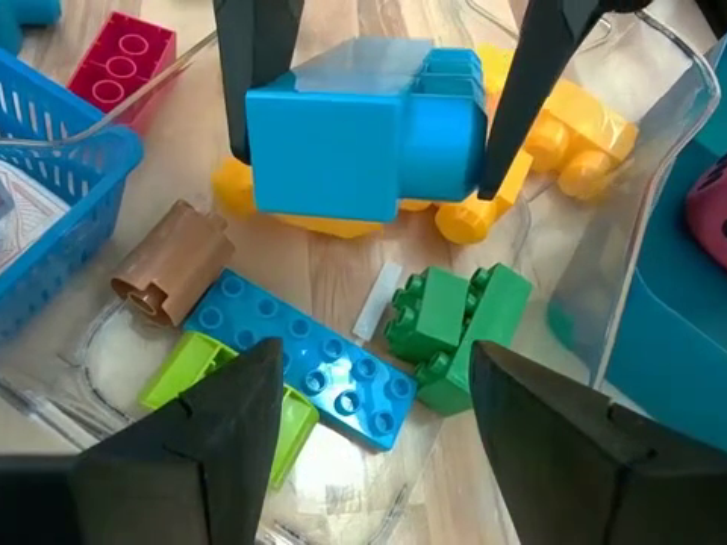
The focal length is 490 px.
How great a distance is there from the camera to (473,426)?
228mm

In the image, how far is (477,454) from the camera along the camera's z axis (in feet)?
0.730

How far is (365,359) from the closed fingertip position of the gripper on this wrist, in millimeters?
99

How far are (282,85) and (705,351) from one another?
0.196 meters

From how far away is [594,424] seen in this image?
0.069 m

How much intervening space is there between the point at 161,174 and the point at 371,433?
0.502 feet

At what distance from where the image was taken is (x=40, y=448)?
0.548ft

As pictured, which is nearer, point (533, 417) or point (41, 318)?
point (533, 417)

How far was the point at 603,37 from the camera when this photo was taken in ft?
1.373

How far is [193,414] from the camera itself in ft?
0.221

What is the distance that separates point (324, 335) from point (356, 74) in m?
0.109

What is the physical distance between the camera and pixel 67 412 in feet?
0.573

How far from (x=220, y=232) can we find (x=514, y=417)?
0.463 feet

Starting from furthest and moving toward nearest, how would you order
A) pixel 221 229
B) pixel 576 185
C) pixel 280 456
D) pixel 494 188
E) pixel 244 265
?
pixel 576 185 > pixel 244 265 > pixel 221 229 > pixel 280 456 > pixel 494 188

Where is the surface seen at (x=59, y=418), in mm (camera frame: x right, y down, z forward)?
(-112, 54, 173)

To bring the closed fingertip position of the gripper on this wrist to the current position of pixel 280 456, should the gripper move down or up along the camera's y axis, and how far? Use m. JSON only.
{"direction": "down", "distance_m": 0.046}

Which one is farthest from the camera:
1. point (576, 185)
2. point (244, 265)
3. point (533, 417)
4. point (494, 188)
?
point (576, 185)

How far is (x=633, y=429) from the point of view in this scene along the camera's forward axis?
6.8 centimetres

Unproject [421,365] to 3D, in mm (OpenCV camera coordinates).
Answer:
(25, 41, 219)

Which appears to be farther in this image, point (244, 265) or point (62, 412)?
point (244, 265)

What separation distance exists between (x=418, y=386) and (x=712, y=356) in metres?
0.119

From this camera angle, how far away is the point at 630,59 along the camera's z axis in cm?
41.6

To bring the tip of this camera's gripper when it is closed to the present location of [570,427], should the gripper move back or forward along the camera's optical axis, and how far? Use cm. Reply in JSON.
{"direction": "back", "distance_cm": 3.9}

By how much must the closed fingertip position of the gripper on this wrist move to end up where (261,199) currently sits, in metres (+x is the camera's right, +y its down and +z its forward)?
(-0.031, -0.039, 0.019)

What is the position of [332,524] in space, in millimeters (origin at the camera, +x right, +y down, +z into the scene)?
(-12, 98, 189)

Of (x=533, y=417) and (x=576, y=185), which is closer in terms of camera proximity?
(x=533, y=417)
